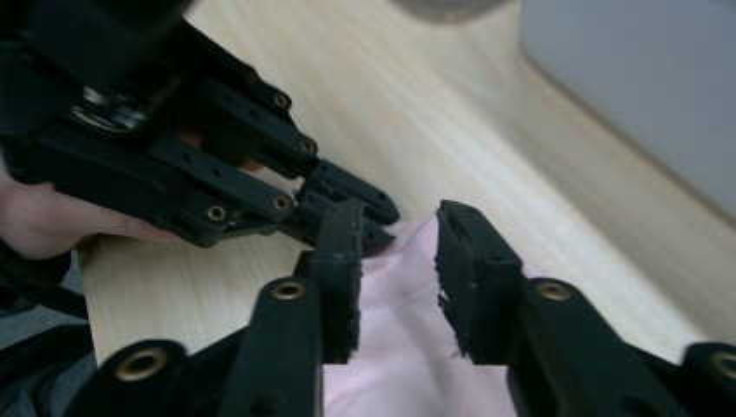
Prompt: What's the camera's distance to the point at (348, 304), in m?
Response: 0.07 m.

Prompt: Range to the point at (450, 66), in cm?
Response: 22 cm or so.

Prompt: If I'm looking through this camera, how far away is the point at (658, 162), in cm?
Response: It's 17 cm away.

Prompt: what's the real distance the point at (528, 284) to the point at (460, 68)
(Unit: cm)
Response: It comes to 17 cm.

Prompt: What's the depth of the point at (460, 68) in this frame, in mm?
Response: Looks like 214 mm.

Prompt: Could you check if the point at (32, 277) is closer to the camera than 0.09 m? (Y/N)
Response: N.

